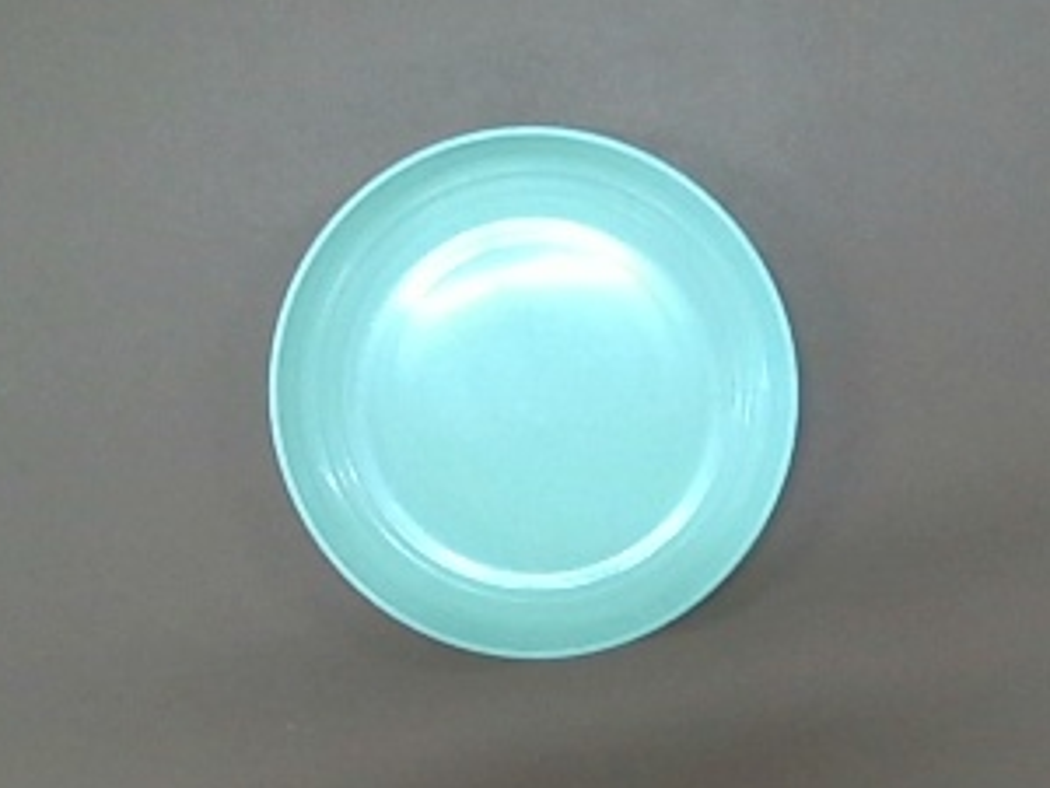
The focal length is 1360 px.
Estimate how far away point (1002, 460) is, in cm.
53.2
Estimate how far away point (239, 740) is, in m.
0.560
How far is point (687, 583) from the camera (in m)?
0.524
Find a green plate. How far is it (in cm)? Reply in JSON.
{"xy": [533, 348], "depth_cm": 52.3}
